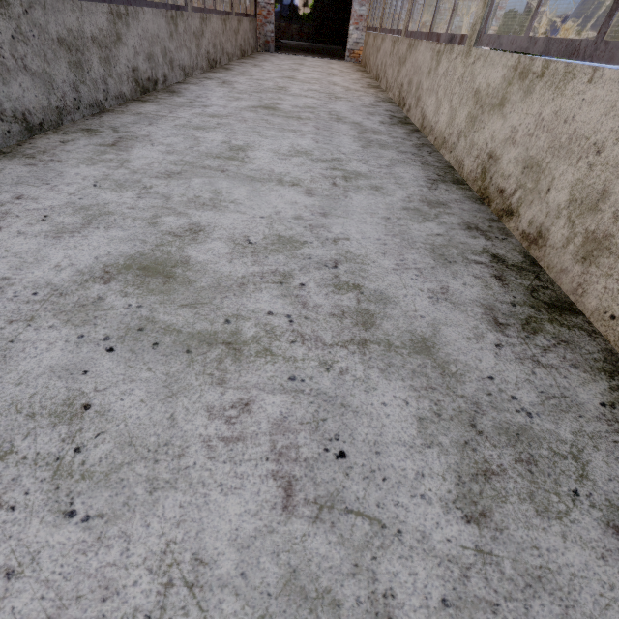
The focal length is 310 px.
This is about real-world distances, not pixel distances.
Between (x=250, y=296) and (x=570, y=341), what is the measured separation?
1283 millimetres

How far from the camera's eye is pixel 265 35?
9.99 metres

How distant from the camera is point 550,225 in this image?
159cm

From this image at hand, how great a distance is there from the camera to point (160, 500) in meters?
0.71

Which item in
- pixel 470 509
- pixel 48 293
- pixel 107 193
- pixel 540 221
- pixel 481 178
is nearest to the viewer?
pixel 470 509

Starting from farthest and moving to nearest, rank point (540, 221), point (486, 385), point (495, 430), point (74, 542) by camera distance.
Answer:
1. point (540, 221)
2. point (486, 385)
3. point (495, 430)
4. point (74, 542)

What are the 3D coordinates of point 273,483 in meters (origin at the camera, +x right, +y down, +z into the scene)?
(-0.09, 0.42, 0.76)

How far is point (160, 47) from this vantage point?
4.14 m

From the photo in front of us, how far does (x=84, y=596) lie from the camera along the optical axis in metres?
0.59

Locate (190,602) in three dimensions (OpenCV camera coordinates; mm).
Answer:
(-229, 560, 593)

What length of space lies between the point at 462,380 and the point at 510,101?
2051 mm

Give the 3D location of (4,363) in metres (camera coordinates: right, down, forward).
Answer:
(-0.92, 0.16, 0.93)

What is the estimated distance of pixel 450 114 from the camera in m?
2.93

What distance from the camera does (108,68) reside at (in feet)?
10.4

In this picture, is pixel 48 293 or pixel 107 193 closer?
pixel 48 293

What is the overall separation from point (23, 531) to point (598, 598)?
1213 mm

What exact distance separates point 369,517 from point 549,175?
6.15 feet

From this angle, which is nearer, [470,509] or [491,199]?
[470,509]

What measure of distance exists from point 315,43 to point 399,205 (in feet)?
70.9

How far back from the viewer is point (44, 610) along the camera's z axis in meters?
0.57

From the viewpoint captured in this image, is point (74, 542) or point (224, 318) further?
point (224, 318)

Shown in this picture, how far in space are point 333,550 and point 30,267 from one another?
1.51m

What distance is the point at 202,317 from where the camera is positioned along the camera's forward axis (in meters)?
1.14
